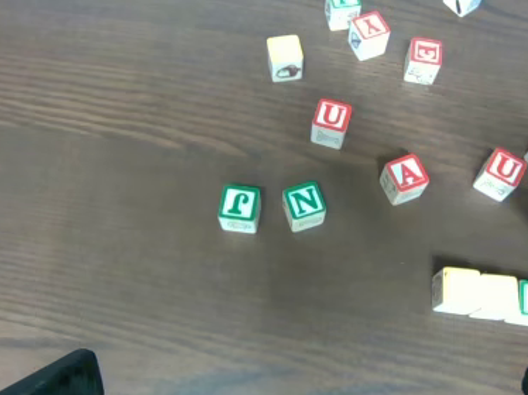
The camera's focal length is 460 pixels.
1. how wide would u say the green-lettered cube at pixel <242, 199> is
0.032 m
2. How far is the green-lettered cube at pixel <242, 199> from where the picture was taken?
0.375 m
